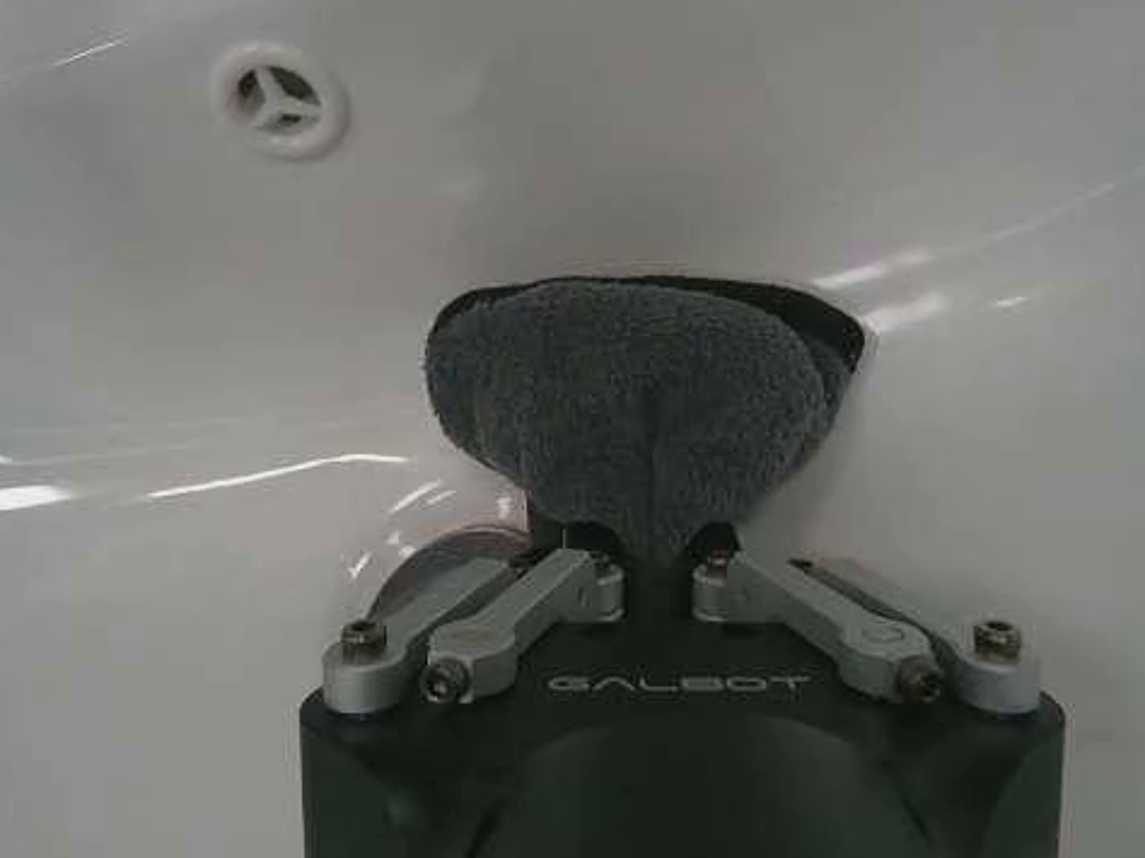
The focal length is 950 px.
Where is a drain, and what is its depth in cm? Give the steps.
Pixel: (276, 93)
Opposite edges: (228, 54), (332, 144)
Size in the image = √((332 − 228)² + (144 − 54)²) = 138 px
Physical size ≈ 2.8 cm
Depth = focal length × physical size / size in the image = 950 × 2.8 / 138 = 19.3 cm
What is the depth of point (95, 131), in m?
0.213
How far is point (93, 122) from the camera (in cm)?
21.1
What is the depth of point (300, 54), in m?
0.196
